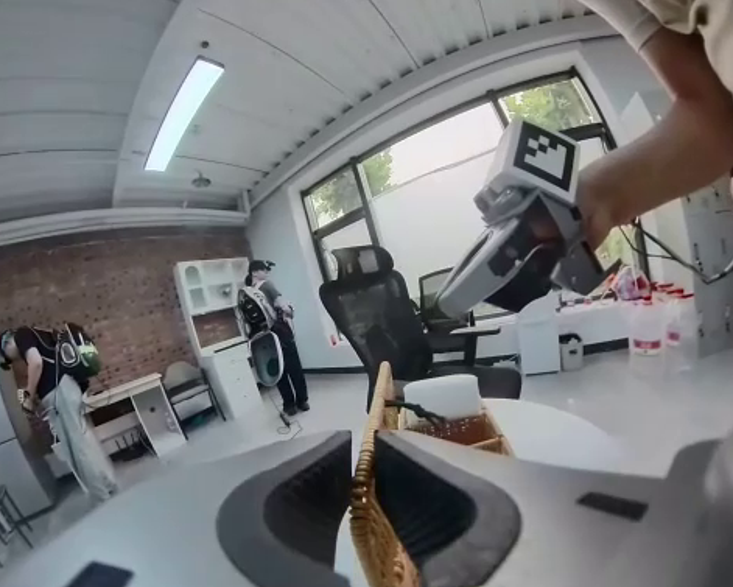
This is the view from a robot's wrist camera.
Tell me the distance from the viewpoint to the spot at (268, 192). I need it in m. Just the number.
3.04
Tell me the distance from the viewpoint to the spot at (441, 276). I need it in m. Just the number.
2.14
Tell me the distance from the viewpoint to the spot at (167, 168). I need it in m. Just the number.
2.00
Tell me the distance from the viewpoint to the spot at (400, 223). I need it in m. Just the number.
2.65
Tell me the distance from the viewpoint to the spot at (322, 235). I need it in m. Just the number.
3.18
Tell me the distance from the viewpoint to the spot at (508, 184). I need it in m. Just the number.
0.19
What's the range from the camera to the spot at (540, 324)? I need it in m. Just the number.
1.53
